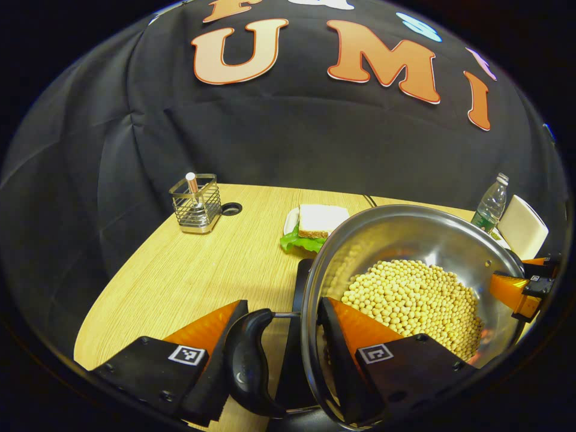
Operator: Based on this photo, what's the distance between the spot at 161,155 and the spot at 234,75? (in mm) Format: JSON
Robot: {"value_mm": 386}
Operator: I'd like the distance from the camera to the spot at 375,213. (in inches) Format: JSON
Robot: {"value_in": 7.5}
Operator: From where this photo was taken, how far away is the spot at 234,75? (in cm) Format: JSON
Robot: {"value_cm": 38.5}
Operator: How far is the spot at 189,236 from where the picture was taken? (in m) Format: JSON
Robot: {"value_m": 0.355}
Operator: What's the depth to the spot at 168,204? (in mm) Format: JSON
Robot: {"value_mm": 606}
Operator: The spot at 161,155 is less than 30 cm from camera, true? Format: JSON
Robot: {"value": false}
